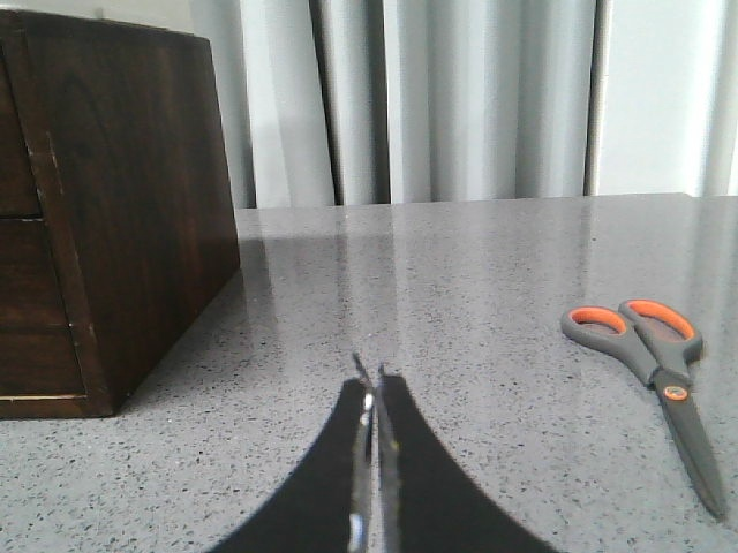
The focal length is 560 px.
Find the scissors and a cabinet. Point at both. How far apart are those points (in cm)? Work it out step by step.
Scissors: pixel (652, 369), depth ≈ 31.2 cm
Cabinet: pixel (115, 207), depth ≈ 31.7 cm
Offset across the image ≈ 31.0 cm
Depth offset = 31.7 - 31.2 = 0.5 cm
Distance = sqrt(offset across the image^2 + depth offset^2) = sqrt(31.0^2 + 0.5^2) = 31.0 cm
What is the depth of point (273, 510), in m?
0.070
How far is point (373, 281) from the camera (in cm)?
48.9
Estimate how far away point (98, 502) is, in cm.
25.0
